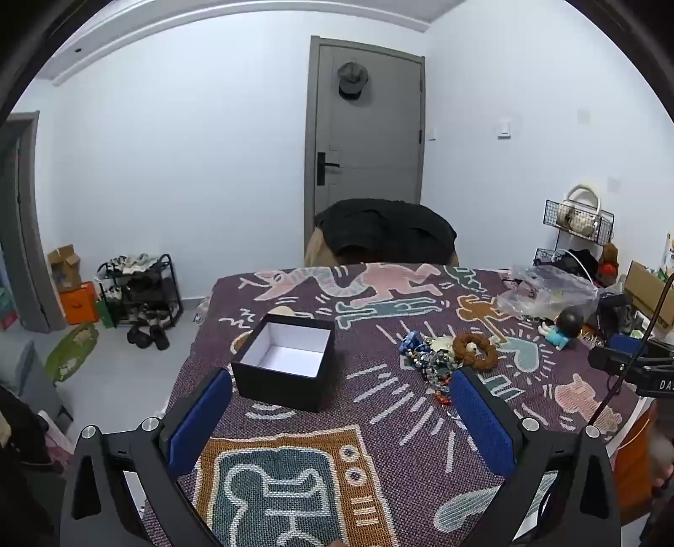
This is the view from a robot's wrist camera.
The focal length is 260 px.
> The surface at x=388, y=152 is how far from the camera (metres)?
1.67
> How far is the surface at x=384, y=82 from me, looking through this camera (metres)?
1.41
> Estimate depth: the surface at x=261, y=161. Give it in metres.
1.52
